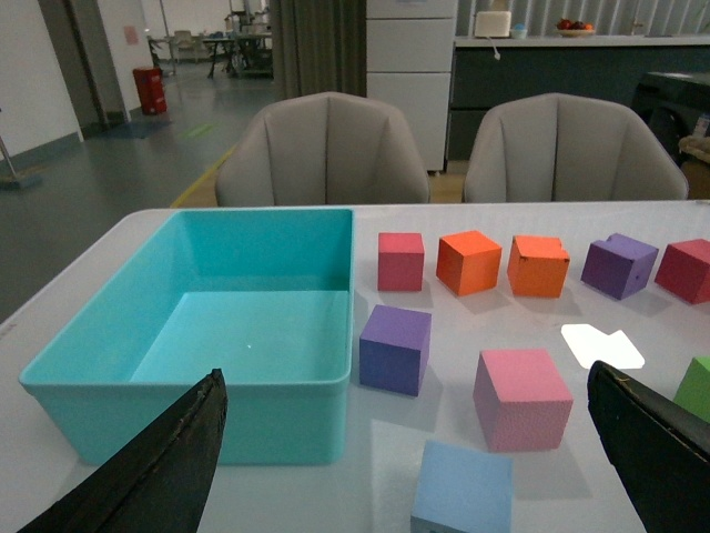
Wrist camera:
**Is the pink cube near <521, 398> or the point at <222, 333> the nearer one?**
pink cube near <521, 398>

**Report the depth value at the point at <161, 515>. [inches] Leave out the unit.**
2.9

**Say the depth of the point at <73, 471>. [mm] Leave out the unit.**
367

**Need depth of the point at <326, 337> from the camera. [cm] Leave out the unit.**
51.5

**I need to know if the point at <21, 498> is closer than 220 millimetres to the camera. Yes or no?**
No.

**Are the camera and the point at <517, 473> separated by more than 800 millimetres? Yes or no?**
No.

